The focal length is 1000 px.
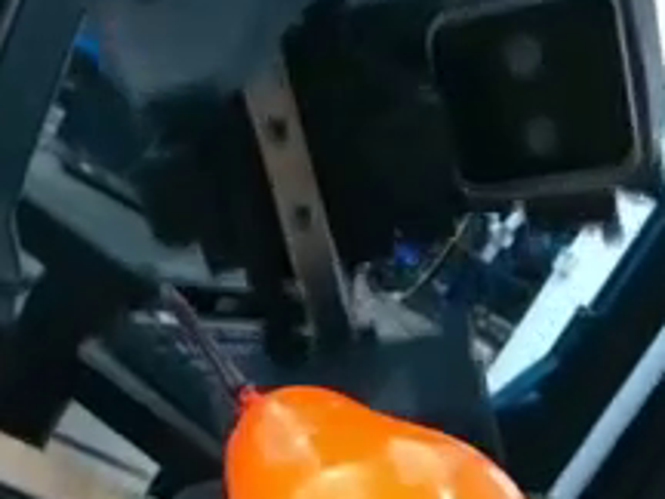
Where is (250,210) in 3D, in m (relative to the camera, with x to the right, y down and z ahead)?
(-0.019, -0.008, 0.227)

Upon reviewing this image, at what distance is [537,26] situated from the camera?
0.219 m

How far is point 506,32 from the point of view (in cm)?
22.1

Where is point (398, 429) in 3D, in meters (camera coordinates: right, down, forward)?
(0.006, 0.017, 0.094)

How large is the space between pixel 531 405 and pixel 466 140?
1.298ft

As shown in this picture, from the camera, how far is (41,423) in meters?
0.812

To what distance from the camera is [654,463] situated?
161.05 inches

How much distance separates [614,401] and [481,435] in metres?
0.407

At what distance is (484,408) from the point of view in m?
0.218

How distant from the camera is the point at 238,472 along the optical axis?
0.313 feet

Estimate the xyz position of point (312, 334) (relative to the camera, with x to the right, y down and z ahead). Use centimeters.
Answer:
(-0.5, 2.0, 22.7)

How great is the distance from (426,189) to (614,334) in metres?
0.396

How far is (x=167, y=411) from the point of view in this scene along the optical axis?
0.752 metres

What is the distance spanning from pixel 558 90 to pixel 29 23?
1.180ft

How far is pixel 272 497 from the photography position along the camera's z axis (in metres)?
0.088

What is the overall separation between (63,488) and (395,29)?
0.535 metres

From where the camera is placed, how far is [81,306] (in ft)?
2.606

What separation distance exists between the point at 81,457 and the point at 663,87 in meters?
0.664
